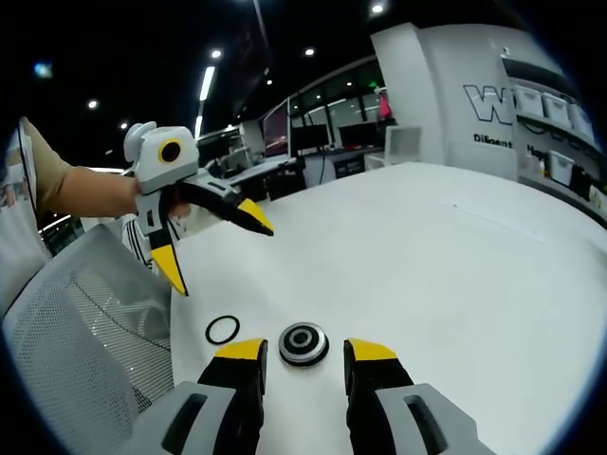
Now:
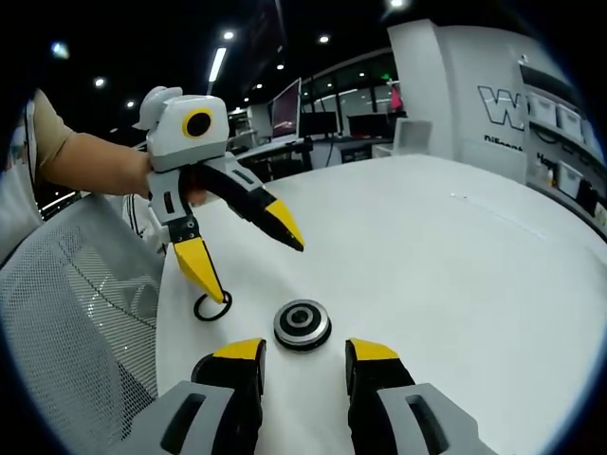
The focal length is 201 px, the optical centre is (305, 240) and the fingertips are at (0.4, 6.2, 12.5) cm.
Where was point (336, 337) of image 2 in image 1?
[333, 353]
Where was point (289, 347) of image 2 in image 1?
[292, 364]
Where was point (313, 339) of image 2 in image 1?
[313, 356]
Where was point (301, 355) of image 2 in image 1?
[302, 371]
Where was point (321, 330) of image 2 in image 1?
[319, 348]
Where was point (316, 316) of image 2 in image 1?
[314, 336]
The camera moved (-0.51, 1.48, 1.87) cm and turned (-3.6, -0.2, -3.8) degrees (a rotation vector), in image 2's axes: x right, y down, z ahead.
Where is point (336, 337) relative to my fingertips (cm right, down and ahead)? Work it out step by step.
Match in image 1: (333, 353)
Lens distortion: noticeable, but triangulation still works here
With the camera's turn undone = (333, 353) rotated by (3.6, 0.2, 3.8) degrees = (326, 339)
Parallax in x = 326 - 336 = -10 px
Pixels from centre = 326 - 305 = 21 px
Depth = (focal length · move right - pixels from centre · move ahead) / parallax = (201 · (-0.51) - 21 · 1.87) / (-10) = (-102.51 - 39.27) / (-10) = -141.78 / (-10) = 14.2 cm
Right of the camera ≈ 2.4 cm
Down from the camera ≈ 7.6 cm
From the fingertips = (right, down, depth) - fingertips = (2.4, 7.6, 14.2) - (0.4, 6.2, 12.5) = (2.0, 1.4, 1.7) cm
Would closing now pinch that exact spot? no
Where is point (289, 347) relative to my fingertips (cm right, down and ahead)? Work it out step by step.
Match in image 1: (292, 364)
Lens distortion: too large to triangulate
Estimated depth ≈ 13.3 cm
Right of the camera ≈ -1.2 cm
Down from the camera ≈ 7.9 cm
From the fingertips = (right, down, depth) - fingertips = (-1.2, 7.9, 13.3) - (0.4, 6.2, 12.5) = (-1.6, 1.7, 0.8) cm
Would closing now pinch that exact spot? maybe
